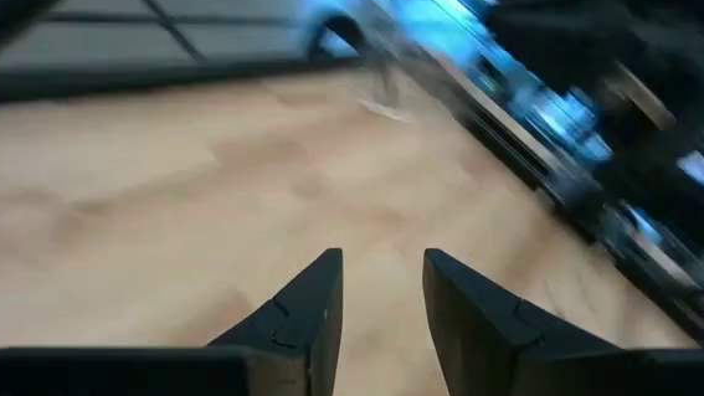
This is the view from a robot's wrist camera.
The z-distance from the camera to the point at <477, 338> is 7.2 cm.
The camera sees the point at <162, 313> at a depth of 23.6 cm.
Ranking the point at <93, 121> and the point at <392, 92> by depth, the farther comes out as the point at <392, 92>.
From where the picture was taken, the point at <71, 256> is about 23.2 cm away.
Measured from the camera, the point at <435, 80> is 54.6 cm away.
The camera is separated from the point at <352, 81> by 53.8 cm.
